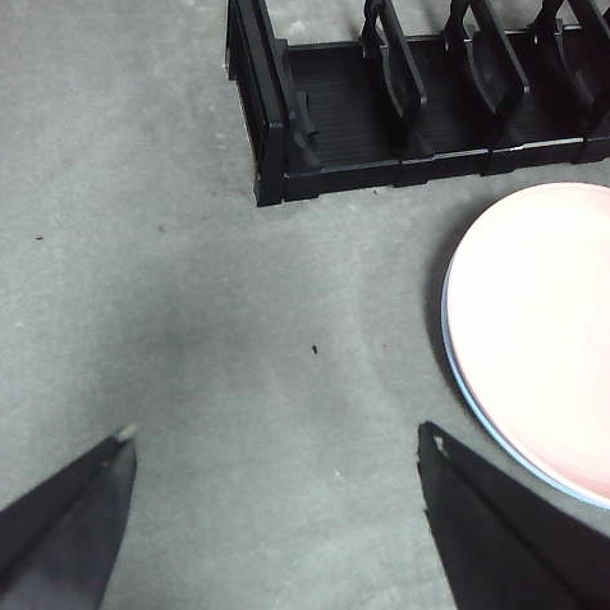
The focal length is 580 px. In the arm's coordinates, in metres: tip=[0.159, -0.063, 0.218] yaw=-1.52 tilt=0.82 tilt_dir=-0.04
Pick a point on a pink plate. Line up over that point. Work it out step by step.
Pink plate: at (576, 329)
Where the gripper would land: (244, 531)
Error right in the image: about 0.203 m
Error up in the image: about 0.117 m
Image right, in the arm's axes = (cos(yaw), sin(yaw)) = (cos(-1.52), sin(-1.52)) = (0.051, -0.999)
Image up, in the arm's axes = (-sin(yaw), cos(yaw)) = (0.999, 0.051)
Move = error right * image right + error up * image up = 0.203 * (0.051, -0.999) + 0.117 * (0.999, 0.051) = (0.127, -0.197) m
New position = tip + move = (0.159, -0.063) + (0.127, -0.197) = (0.286, -0.260) m
Distance to move = sqrt(0.127^2 + (-0.197)^2) = 0.234 m
Lined up to begin with (within 0.02 m)? 0.234 >= 0.02, so no
